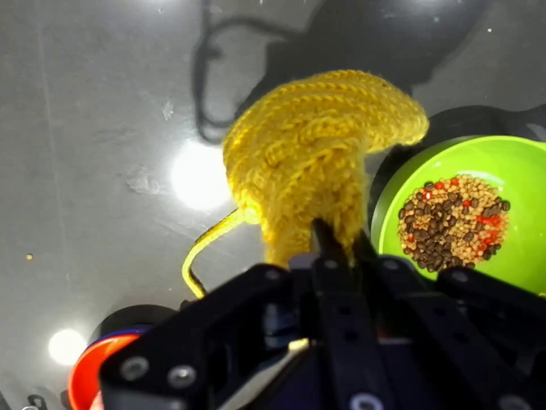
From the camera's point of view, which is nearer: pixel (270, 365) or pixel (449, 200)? Pixel (270, 365).
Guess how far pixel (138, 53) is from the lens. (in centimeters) 40.0 centimetres.
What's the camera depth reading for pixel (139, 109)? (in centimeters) 41.3 centimetres.
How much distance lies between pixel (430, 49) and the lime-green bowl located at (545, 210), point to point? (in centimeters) 19.3 centimetres.
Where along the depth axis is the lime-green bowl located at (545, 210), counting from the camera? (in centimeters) 41.1 centimetres.
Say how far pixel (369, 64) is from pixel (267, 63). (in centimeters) 10.1 centimetres.
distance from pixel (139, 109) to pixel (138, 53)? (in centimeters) 5.3 centimetres.
